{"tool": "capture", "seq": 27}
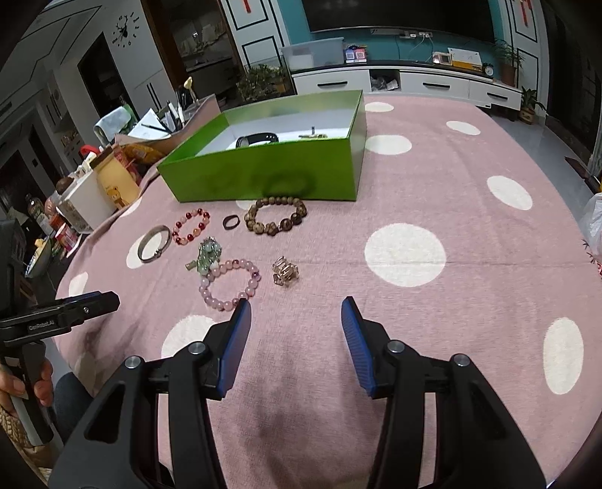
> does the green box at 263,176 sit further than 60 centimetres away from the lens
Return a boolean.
False
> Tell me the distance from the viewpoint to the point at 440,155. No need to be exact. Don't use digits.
Twenty-six centimetres.
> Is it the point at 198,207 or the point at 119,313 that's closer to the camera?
The point at 119,313.
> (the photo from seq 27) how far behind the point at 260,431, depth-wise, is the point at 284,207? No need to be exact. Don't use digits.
Fourteen centimetres.
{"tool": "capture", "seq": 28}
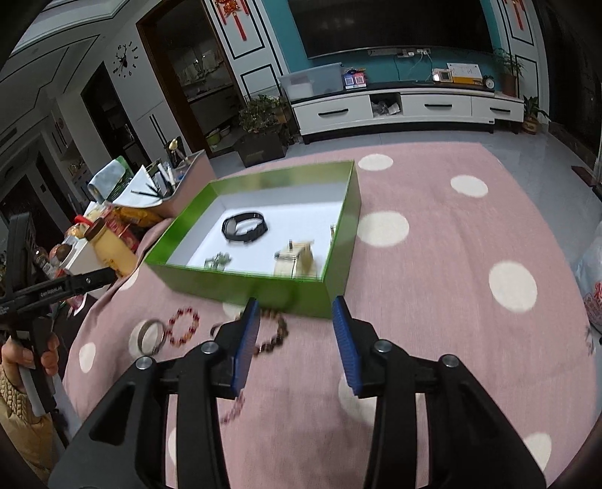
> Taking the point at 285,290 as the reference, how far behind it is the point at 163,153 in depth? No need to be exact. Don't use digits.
Two hundred thirty centimetres.
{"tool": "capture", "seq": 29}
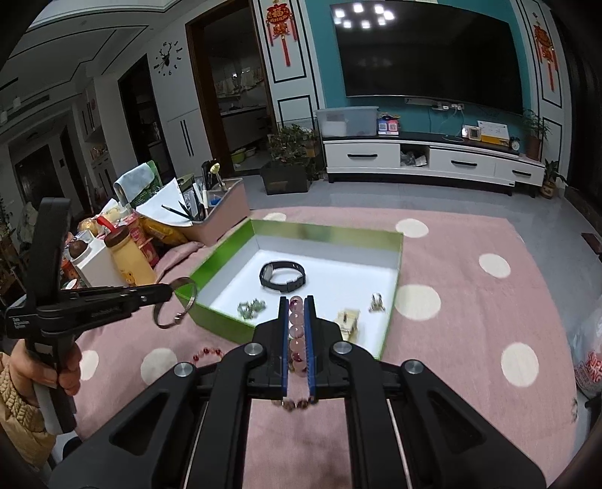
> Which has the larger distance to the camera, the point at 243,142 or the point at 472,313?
The point at 243,142.
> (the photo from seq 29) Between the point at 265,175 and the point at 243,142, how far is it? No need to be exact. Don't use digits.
One hundred seventy-three centimetres.
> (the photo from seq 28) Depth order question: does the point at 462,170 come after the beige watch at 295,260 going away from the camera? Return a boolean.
True
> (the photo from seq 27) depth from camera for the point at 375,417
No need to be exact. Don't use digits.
Eleven centimetres.
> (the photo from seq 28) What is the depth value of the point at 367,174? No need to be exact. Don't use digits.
Forty centimetres.
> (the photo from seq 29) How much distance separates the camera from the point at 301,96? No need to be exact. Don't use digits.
One hundred seventy-nine centimetres.
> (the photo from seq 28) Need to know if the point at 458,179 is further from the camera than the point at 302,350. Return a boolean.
True
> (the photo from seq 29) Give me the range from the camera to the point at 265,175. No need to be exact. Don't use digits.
One hundred eighty-five centimetres.
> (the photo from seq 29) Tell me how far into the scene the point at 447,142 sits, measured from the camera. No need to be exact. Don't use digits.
One hundred thirty-five centimetres.
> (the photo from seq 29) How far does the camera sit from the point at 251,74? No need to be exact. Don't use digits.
Three hundred eighteen centimetres.
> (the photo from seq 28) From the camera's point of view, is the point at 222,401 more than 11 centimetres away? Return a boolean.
True
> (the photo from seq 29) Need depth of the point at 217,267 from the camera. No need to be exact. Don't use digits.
Thirty-seven centimetres.
